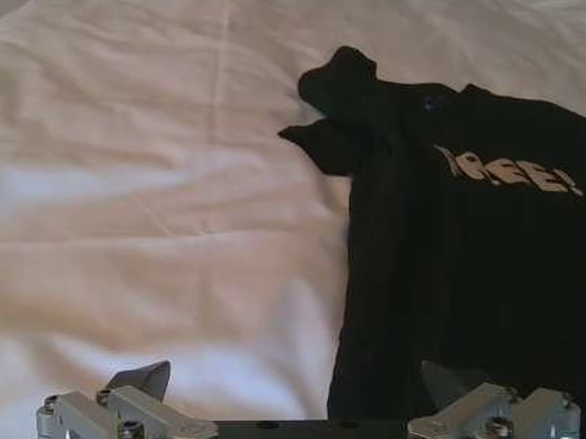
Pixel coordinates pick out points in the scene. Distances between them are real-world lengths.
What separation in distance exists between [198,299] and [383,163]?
0.213 meters

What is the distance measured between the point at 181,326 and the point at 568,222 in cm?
32.6

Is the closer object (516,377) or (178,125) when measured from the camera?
(516,377)

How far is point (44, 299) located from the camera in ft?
1.002

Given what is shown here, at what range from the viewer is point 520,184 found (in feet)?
1.610

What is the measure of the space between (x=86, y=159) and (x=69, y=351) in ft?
0.631

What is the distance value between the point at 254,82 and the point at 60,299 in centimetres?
37.1

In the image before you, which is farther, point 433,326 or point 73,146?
point 73,146

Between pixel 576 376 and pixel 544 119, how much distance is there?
387mm

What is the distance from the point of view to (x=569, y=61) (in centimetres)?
95.9

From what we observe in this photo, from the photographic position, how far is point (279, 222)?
390mm

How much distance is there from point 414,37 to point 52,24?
22.26 inches

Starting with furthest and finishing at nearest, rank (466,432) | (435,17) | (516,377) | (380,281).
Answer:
1. (435,17)
2. (380,281)
3. (516,377)
4. (466,432)

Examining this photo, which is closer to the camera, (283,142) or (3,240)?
(3,240)

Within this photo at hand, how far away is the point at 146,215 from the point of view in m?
0.382

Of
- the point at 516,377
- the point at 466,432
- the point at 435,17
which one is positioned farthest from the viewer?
the point at 435,17

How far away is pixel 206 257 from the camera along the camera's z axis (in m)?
0.353

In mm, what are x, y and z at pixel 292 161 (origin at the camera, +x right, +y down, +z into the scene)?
(-1, -47, 456)

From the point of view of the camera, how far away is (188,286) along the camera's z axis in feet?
1.078

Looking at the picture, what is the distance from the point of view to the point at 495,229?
0.437 meters

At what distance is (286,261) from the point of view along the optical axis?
0.355 metres

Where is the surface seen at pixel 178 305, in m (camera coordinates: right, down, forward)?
(-0.066, 0.050, 0.316)

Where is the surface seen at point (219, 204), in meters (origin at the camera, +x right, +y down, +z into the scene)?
(-0.054, -0.011, 0.402)
